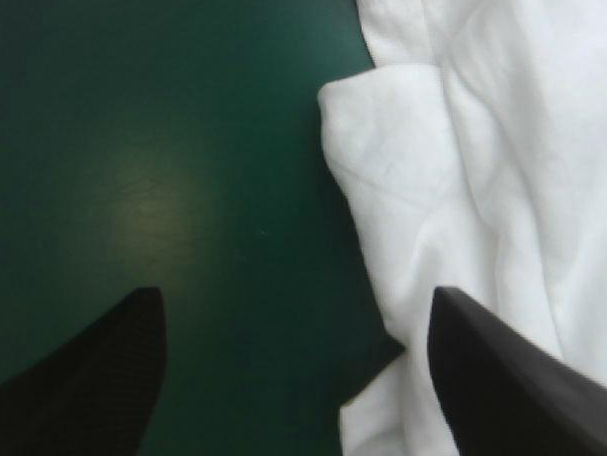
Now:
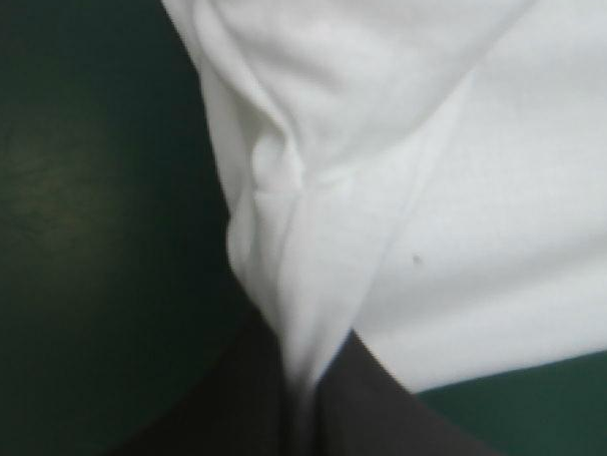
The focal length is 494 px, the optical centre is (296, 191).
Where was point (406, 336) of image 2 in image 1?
out of view
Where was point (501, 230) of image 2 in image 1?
out of view
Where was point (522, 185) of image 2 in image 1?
out of view
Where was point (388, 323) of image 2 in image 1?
out of view
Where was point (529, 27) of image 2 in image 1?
out of view
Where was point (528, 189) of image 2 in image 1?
out of view
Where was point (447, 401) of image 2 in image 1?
out of view
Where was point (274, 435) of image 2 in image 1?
on the gripper
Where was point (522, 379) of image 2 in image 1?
out of view
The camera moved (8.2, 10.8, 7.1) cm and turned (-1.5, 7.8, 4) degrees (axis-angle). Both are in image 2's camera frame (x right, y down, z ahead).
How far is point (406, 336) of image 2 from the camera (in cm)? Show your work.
In image 1: out of view, so can't triangulate
Depth by eye ≈ 13.0 cm
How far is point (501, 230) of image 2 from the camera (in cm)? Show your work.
In image 1: out of view, so can't triangulate
Depth by eye ≈ 12.9 cm
